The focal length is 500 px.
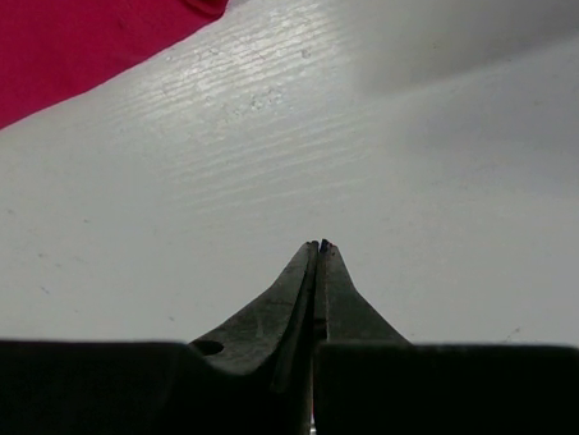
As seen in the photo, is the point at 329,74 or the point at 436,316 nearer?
the point at 329,74

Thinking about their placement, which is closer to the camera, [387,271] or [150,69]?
[150,69]

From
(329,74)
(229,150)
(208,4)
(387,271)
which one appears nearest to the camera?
(208,4)

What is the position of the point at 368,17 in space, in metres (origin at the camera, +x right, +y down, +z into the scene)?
(0.025, -0.064, 0.157)

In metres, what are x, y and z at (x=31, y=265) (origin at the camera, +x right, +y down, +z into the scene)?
(-0.142, 0.026, 0.291)

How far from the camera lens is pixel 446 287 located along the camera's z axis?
0.789 feet

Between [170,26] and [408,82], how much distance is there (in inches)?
3.15

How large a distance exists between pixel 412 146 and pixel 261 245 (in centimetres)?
9.1

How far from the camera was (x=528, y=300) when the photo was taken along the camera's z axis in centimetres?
23.7

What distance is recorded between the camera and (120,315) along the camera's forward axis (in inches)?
12.21

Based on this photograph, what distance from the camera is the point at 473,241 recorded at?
21.7 cm

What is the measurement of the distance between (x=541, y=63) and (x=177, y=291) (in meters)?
0.212

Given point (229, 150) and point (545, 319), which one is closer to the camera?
point (229, 150)

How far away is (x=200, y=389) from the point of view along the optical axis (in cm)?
3.9

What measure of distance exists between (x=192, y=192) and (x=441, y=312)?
0.138 meters

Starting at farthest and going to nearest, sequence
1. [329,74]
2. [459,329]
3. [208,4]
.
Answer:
[459,329]
[329,74]
[208,4]

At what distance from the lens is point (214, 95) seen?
19.0 centimetres

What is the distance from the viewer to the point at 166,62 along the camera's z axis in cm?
18.4

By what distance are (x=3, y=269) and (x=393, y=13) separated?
0.258m

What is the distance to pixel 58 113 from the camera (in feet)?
0.690

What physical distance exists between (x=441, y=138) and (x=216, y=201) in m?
0.102

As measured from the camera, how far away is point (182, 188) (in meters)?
0.228

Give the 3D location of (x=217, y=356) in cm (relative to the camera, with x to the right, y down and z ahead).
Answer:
(-1.0, 1.9, 7.2)
